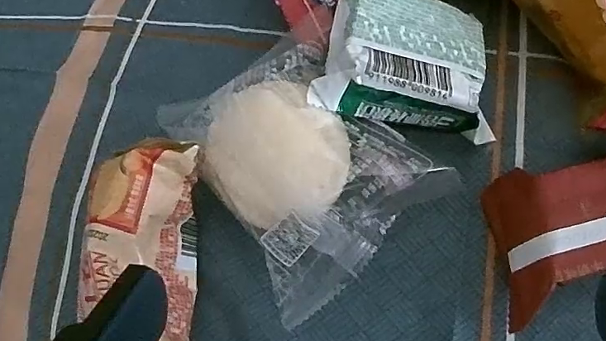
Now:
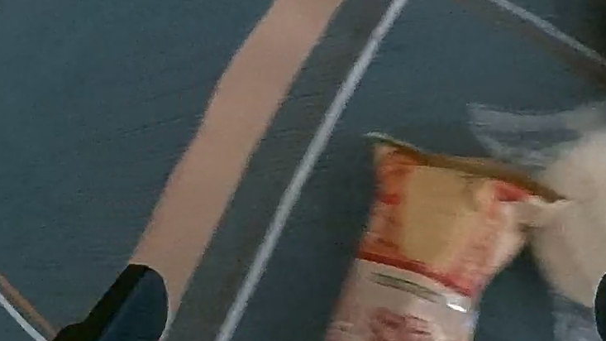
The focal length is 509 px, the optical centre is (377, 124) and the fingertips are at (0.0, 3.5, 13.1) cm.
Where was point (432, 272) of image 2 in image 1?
[103, 219]
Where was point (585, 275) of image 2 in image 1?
[244, 198]
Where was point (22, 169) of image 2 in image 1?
out of view
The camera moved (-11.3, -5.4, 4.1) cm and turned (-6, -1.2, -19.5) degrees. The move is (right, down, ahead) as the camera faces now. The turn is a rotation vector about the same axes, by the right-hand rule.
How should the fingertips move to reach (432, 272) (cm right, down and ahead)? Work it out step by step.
In image 1: (103, 219)
Lens distortion: too large to triangulate
Depth ≈ 12.4 cm
Right of the camera = (x - centre x) · depth / focal length = (432 - 377) · 12.4 / 509 = 1.3 cm
Down from the camera = (y - centre y) · depth / focal length = (272 - 124) · 12.4 / 509 = 3.6 cm
From the fingertips = (right, down, depth) - fingertips = (1.3, 3.6, 12.4) - (0.0, 3.5, 13.1) = (1.3, 0.1, -0.7) cm
Is that point where the fingertips would close? yes
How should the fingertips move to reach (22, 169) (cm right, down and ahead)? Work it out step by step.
In image 1: out of view, so can't triangulate
Depth ≈ 17.4 cm
Right of the camera ≈ -14.8 cm
Down from the camera ≈ 1.9 cm
From the fingertips = (right, down, depth) - fingertips = (-14.8, 1.9, 17.4) - (0.0, 3.5, 13.1) = (-14.8, -1.6, 4.3) cm
Is that point where the fingertips would close? no
